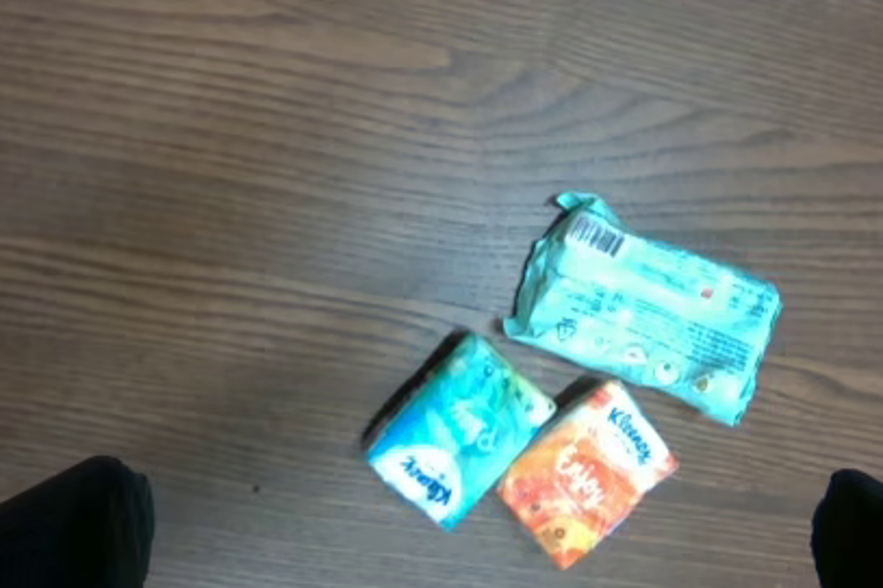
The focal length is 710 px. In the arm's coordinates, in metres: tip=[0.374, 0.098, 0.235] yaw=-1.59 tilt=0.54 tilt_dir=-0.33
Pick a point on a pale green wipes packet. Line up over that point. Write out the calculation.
Pale green wipes packet: pixel (634, 307)
Spot straight below the gripper: (379, 349)
Offset right in the image ≈ 0.117 m
Offset up in the image ≈ 0.021 m
Image right, in the arm's axes = (cos(yaw), sin(yaw)) = (cos(-1.59), sin(-1.59)) = (-0.019, -1.000)
Image up, in the arm's axes = (-sin(yaw), cos(yaw)) = (1.000, -0.019)
Move = offset right · image right + offset up · image up = 0.117 · (-0.019, -1.000) + 0.021 · (1.000, -0.019) = (0.019, -0.117) m
New position = tip + move = (0.374, 0.098) + (0.019, -0.117) = (0.393, -0.019) m
Length of the move = √(0.019² + (-0.117)²) = 0.119 m
Lined up to begin with (within 0.02 m)? 0.119 ≥ 0.02, so no
